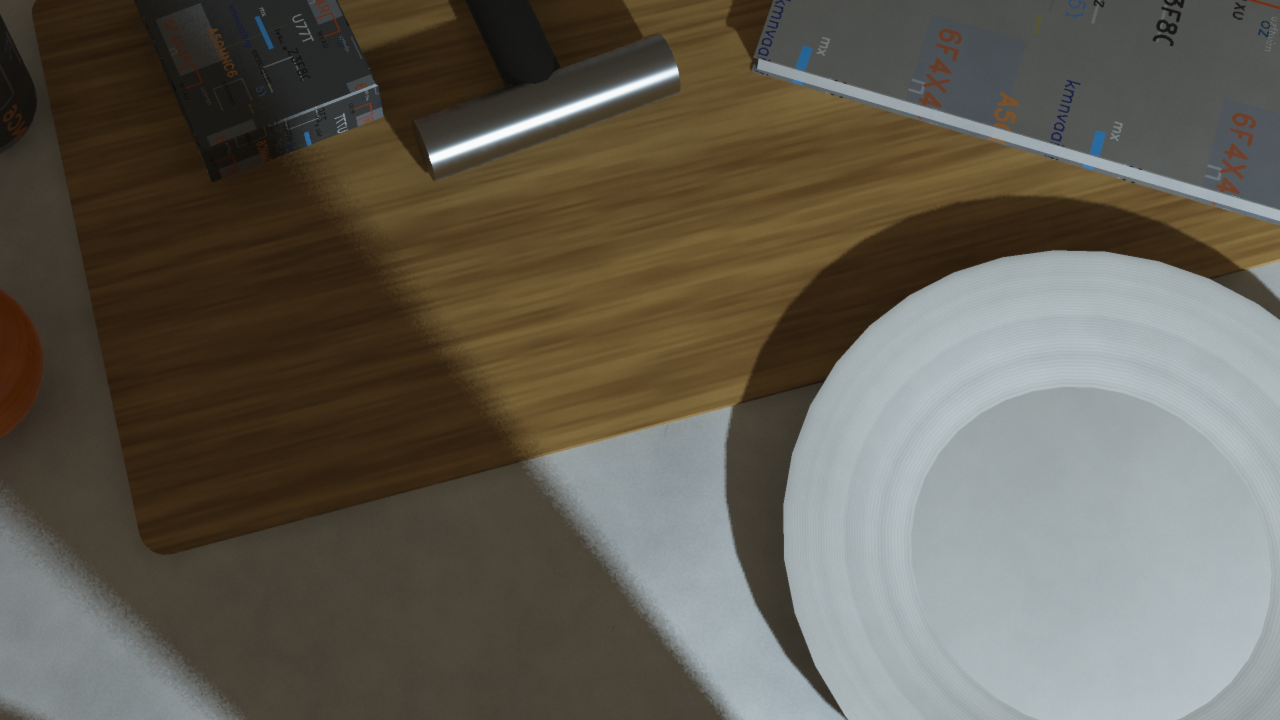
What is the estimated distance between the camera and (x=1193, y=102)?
0.842m

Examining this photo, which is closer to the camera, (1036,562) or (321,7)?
(1036,562)

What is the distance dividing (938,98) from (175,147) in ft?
1.051

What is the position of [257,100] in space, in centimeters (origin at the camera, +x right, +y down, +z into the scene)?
(-15.6, -10.6, 81.3)

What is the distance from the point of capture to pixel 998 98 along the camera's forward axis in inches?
33.08

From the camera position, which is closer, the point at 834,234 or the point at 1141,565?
the point at 1141,565

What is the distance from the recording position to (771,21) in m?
0.852

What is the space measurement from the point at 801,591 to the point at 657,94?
222mm

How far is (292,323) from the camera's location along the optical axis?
0.804 m

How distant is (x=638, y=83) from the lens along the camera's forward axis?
82.6 centimetres

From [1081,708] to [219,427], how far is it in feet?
1.147

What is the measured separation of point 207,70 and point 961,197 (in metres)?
0.316

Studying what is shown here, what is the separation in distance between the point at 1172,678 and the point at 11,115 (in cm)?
51.2

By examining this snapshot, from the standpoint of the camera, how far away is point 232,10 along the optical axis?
829mm

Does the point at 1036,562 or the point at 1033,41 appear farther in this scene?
the point at 1033,41

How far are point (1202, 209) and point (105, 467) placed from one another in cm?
46.1

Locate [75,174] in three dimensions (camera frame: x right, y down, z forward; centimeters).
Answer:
(-23.4, -7.7, 82.7)

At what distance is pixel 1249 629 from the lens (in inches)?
30.11

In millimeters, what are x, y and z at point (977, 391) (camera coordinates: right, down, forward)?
(135, 13, 797)

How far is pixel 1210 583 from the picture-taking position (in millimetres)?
772

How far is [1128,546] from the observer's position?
2.547ft
